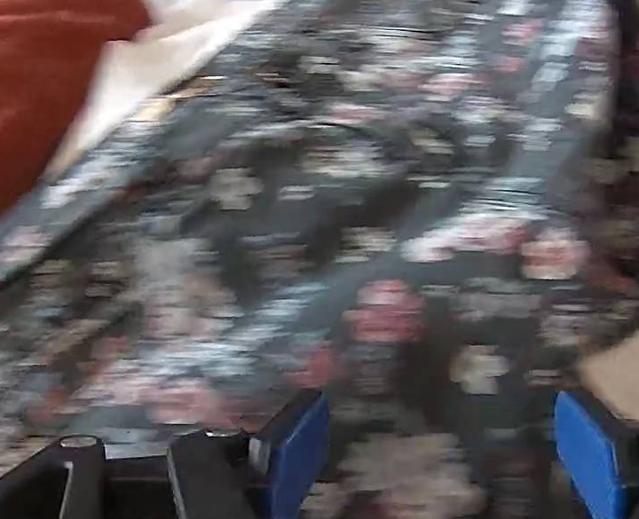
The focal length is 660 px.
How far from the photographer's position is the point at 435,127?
13.29 inches

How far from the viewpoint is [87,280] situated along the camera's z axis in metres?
0.30

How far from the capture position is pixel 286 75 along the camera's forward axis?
0.37 m

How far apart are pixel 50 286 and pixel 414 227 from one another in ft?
0.59

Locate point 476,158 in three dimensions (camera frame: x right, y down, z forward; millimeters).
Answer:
(79, -52, 327)

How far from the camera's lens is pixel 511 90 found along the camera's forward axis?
0.36 meters

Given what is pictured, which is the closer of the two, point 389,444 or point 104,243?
point 389,444

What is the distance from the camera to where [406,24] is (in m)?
0.40

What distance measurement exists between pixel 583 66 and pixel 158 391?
0.28m

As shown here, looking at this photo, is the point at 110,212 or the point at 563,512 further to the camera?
the point at 110,212

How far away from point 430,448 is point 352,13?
27.7 cm

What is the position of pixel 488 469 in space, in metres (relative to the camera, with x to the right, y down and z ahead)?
(0.069, 0.090, 0.261)

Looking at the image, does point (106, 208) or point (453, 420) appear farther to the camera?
point (106, 208)

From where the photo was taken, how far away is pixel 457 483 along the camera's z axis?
26.0cm

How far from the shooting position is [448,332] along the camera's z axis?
0.27 metres

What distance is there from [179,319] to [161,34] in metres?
0.24

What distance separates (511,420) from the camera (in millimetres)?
263

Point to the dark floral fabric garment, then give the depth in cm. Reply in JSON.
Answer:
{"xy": [354, 220], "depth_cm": 30.4}
